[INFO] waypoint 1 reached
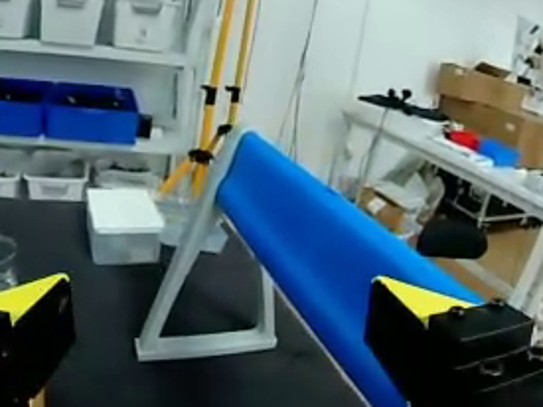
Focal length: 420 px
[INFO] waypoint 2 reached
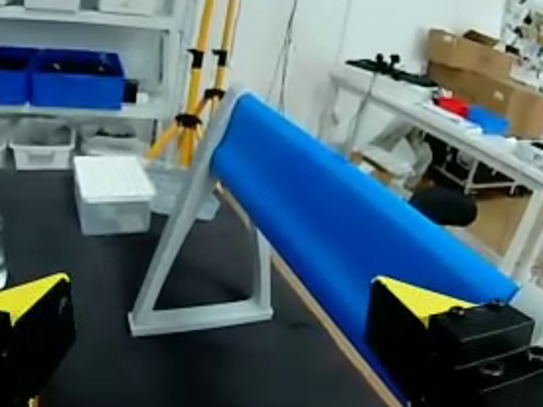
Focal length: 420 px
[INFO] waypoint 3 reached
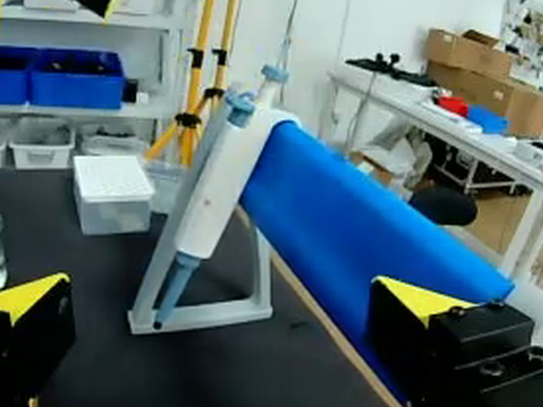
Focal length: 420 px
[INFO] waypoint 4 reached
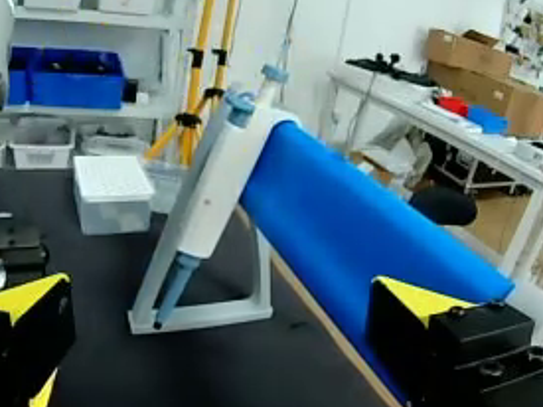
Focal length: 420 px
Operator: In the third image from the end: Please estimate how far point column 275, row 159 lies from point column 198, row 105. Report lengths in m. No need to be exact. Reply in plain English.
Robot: roughly 1.81 meters
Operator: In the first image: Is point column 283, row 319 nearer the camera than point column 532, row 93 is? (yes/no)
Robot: Yes
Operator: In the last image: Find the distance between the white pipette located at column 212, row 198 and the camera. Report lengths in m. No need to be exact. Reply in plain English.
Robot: The white pipette located at column 212, row 198 sits about 0.28 meters away.
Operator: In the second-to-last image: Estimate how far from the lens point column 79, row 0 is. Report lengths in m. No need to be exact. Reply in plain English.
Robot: Around 0.21 meters.
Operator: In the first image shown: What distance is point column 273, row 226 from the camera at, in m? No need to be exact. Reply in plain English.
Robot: About 0.29 meters.
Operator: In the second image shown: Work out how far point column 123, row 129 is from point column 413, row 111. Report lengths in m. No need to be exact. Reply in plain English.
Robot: Around 1.56 meters.
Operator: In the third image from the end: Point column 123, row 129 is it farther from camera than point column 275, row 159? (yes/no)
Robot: Yes
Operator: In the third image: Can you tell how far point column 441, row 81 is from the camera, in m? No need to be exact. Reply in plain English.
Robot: Looks like 3.05 meters.
